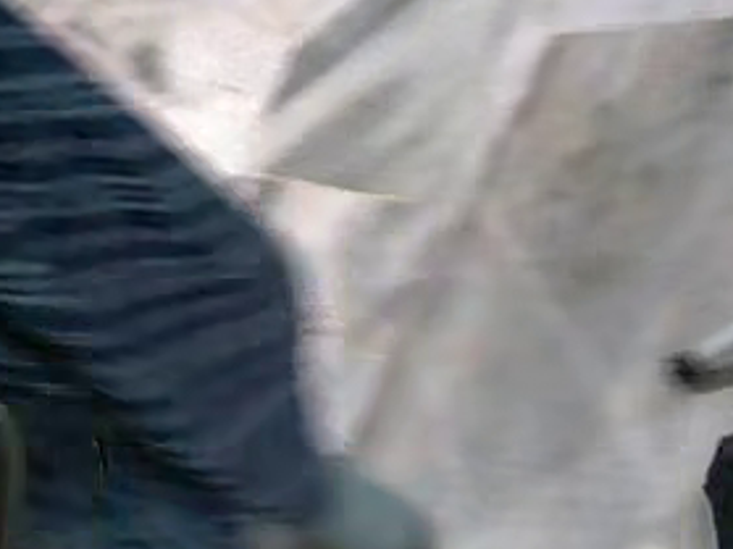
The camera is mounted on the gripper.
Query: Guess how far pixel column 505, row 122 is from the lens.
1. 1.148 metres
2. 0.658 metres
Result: 1.
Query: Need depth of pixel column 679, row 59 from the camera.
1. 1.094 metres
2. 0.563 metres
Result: 1.
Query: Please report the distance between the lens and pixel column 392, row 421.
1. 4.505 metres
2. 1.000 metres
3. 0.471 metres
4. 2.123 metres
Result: 2.
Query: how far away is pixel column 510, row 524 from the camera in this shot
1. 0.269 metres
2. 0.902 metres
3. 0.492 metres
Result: 2.
